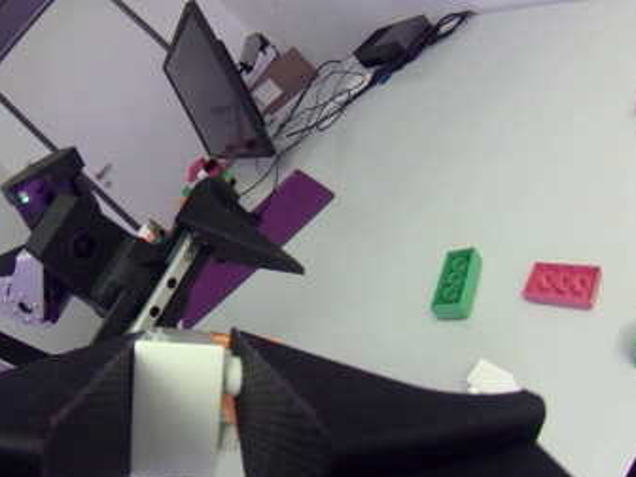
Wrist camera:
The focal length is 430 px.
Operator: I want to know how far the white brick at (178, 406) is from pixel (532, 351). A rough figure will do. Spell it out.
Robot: two hundred seventy-nine millimetres
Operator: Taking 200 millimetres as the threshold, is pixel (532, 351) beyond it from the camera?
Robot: yes
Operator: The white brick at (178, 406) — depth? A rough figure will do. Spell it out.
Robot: one hundred one millimetres
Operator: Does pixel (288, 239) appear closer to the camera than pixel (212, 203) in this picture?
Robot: no
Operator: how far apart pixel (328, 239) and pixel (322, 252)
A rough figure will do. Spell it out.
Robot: twenty-six millimetres
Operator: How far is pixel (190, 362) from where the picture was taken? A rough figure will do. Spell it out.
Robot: one hundred two millimetres
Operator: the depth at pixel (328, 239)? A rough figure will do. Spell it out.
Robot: six hundred twenty-five millimetres
